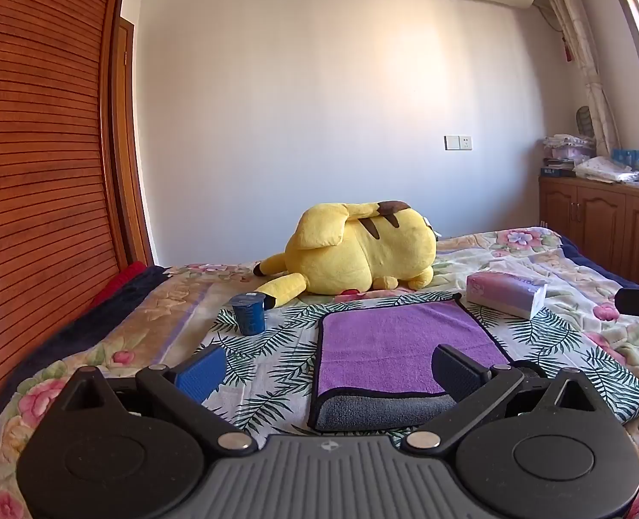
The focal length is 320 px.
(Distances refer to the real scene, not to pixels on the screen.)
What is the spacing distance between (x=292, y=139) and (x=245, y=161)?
0.301 m

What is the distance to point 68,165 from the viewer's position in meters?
0.610

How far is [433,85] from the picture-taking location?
1.581 metres

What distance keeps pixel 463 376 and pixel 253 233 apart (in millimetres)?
1821

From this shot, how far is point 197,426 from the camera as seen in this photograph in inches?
2.48

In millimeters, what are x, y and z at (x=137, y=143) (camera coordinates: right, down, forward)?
(-1165, -754, 1711)

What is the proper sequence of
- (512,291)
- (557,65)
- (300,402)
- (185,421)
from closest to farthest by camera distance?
(185,421) → (300,402) → (512,291) → (557,65)

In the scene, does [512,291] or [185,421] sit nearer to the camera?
[185,421]

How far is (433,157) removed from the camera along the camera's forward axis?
169.5cm

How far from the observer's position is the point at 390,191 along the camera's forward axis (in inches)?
69.44

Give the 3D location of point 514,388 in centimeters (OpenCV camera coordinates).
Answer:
(5.7, 3.7, 7.5)

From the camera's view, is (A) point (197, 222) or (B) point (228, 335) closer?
(B) point (228, 335)

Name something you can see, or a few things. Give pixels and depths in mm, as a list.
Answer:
- blue cup (249,315): 567 mm
- leaf-print cloth (268,362): 482 mm
- yellow plush (358,251): 776 mm
- bed (586,276): 661 mm

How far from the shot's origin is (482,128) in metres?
1.627

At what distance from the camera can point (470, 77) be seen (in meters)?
1.544

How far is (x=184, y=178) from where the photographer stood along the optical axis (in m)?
1.774

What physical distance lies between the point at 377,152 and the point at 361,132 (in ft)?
0.481

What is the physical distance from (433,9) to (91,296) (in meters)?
2.225
